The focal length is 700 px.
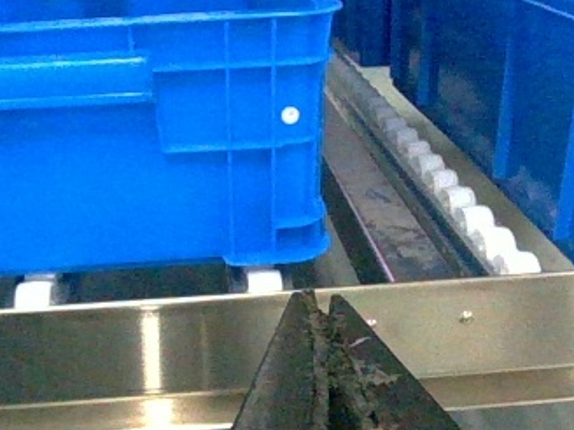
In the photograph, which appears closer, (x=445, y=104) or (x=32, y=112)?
(x=32, y=112)

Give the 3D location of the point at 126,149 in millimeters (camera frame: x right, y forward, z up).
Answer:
(-93, 397, 38)

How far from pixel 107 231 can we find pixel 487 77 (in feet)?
1.094

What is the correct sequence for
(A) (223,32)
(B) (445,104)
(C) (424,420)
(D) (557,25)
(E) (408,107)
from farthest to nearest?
(E) (408,107) > (B) (445,104) > (D) (557,25) > (A) (223,32) > (C) (424,420)

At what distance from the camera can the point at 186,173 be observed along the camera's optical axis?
1.345 ft

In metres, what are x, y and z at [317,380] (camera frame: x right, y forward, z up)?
(0.003, 0.079, -0.018)

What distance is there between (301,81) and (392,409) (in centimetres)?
34.3

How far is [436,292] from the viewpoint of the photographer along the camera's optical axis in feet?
1.338

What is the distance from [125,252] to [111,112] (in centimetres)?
9.1

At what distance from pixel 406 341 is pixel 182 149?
172 mm

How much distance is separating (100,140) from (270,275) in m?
0.135

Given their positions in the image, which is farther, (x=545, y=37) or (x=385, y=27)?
(x=385, y=27)

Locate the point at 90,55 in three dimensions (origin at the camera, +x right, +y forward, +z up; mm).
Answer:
(-107, 371, 88)

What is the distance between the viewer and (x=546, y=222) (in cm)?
49.1

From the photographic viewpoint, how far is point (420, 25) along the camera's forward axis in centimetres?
71.0

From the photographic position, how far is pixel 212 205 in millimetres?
421

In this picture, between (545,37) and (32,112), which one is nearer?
(32,112)

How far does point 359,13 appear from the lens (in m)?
0.876

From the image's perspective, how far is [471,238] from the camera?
0.514 m

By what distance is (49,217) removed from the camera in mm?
409

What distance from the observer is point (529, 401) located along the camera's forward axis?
0.434 meters

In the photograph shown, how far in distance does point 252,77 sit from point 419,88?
37.9 cm

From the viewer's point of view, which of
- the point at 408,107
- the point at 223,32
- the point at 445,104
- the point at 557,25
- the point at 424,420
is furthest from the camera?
the point at 408,107
